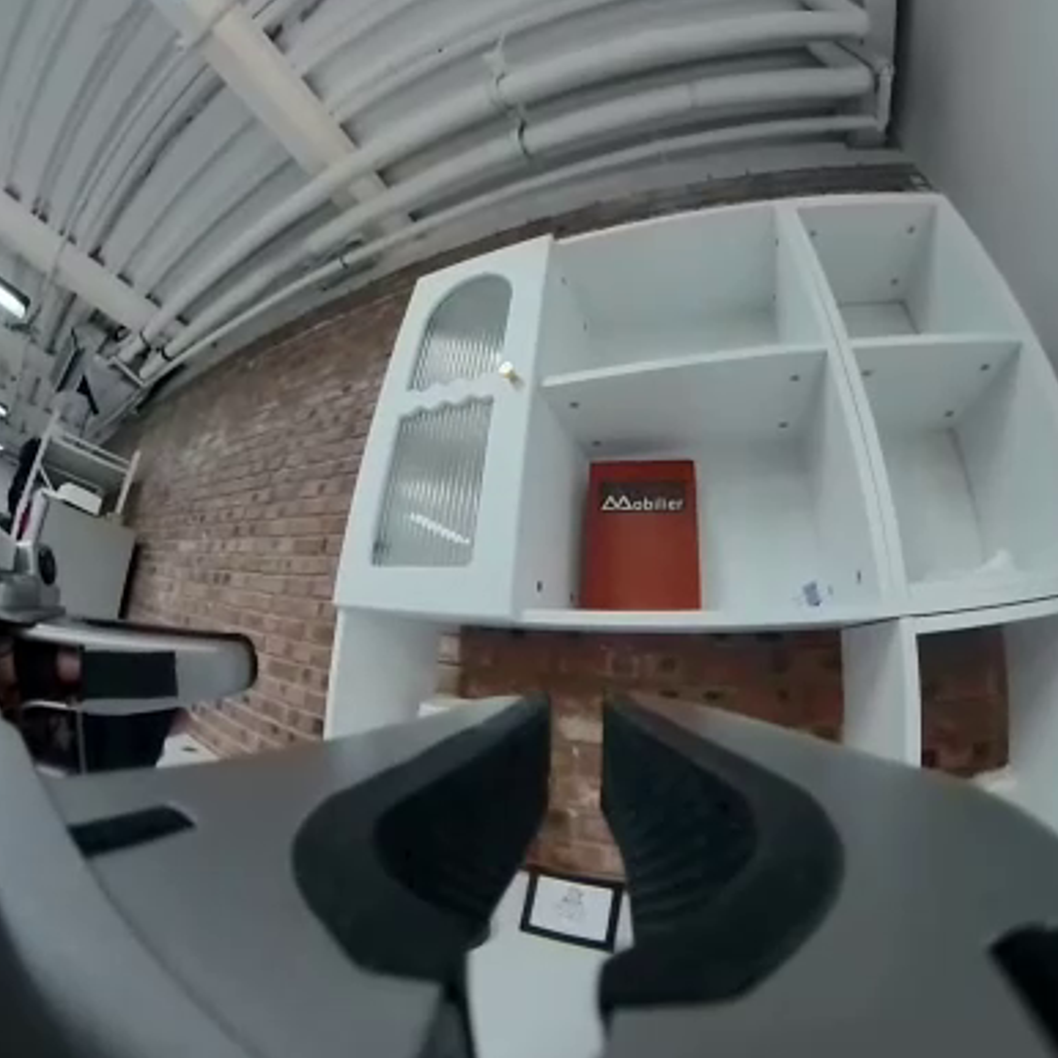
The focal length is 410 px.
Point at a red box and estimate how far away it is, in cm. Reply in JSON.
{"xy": [640, 519], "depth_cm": 63.0}
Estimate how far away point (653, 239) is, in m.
0.657
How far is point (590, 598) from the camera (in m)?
0.601
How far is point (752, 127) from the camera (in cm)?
89.4
